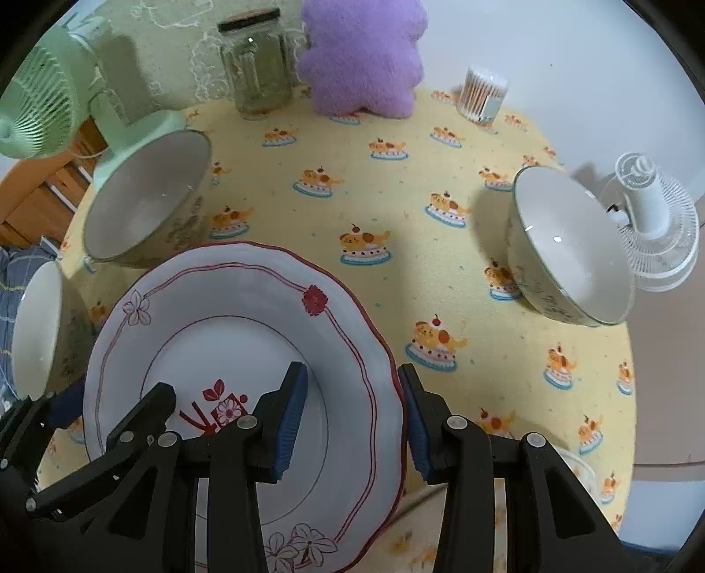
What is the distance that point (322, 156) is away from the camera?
237 millimetres

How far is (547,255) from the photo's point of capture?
17.8 centimetres

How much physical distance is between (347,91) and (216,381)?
29.5cm

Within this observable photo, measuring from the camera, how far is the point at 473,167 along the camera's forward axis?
0.238 meters

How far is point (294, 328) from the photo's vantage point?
126 mm

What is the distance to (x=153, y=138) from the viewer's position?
0.241 meters

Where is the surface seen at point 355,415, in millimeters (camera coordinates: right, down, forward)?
(2, 47, 106)

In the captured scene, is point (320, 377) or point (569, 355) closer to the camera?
point (320, 377)

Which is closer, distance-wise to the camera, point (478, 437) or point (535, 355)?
point (478, 437)

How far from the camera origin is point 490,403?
16.1cm

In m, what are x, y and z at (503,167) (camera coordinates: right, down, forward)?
(0.171, -0.151, 0.242)

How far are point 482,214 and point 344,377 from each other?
0.194 m

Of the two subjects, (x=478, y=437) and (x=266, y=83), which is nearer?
(x=478, y=437)

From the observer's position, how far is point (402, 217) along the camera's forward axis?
212 millimetres

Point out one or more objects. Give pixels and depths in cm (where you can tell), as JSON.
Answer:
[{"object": "cotton-swab box", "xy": [483, 93], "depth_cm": 23.1}, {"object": "small white fan", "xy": [652, 221]}, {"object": "large grey-green bowl", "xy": [150, 199], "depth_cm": 18.3}]

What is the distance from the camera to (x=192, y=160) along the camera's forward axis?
168mm

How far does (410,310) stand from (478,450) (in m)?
0.128

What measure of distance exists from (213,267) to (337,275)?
0.090 meters
